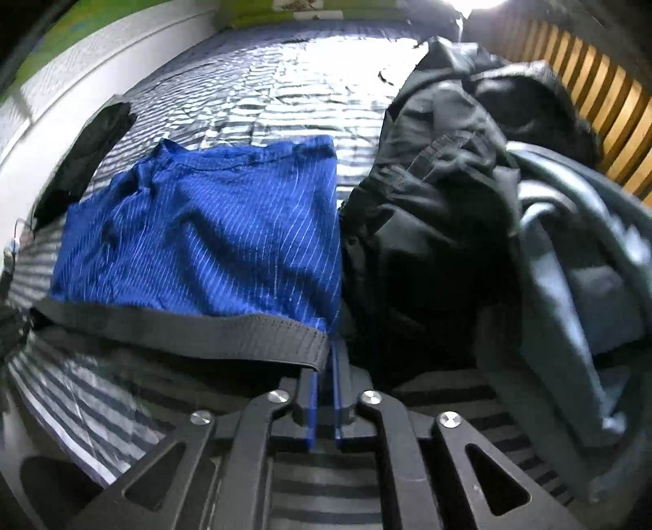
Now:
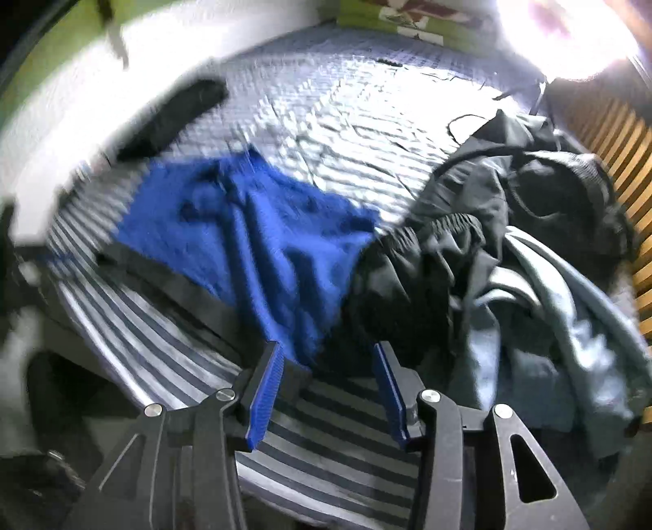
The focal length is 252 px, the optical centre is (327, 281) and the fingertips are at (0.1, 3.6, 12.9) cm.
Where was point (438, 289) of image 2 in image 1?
[481, 215]
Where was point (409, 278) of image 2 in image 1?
[436, 216]
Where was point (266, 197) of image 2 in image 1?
[198, 176]
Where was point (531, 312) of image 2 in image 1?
[565, 222]
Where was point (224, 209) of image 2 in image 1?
[152, 212]
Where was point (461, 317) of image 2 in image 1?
[521, 245]
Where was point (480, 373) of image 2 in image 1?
[562, 310]
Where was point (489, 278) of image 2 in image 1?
[517, 194]
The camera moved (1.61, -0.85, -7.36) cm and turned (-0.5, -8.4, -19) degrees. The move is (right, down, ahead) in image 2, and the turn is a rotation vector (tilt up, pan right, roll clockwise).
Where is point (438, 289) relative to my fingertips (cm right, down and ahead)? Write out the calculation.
Same point in image 1: (481, 215)
Lens distortion: too large to triangulate
Depth by eye ≈ 15.8 cm
Right of the camera ≈ 7.5 cm
Down from the camera ≈ 0.5 cm
From the fingertips = (right, down, depth) − fingertips = (7.5, 0.5, 15.8) − (0.1, 3.6, 12.9) = (7.4, -3.1, 2.9) cm
Between the fingers? no
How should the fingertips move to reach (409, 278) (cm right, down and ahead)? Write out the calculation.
Same point in image 1: (436, 216)
Lens distortion: small
Without the rotation = (436, 216) rotated by (0.5, 8.4, 19) degrees = (500, 257)
Disparity in x = 500 − 409 = 91 px
Pixels from centre = 500 − 327 = 173 px
Depth = (focal length × move right − pixels from centre × move ahead) / disparity = (252 × 1.61 − 173 × (-7.36)) / 91 = (405.72 − (-1273.28)) / 91 = 1679 / 91 = 18.5 cm
Right of the camera ≈ 6.3 cm
Down from the camera ≈ -0.2 cm
From the fingertips = (right, down, depth) − fingertips = (6.3, -0.2, 18.5) − (0.1, 3.6, 12.9) = (6.2, -3.8, 5.6) cm
Between the fingers? no
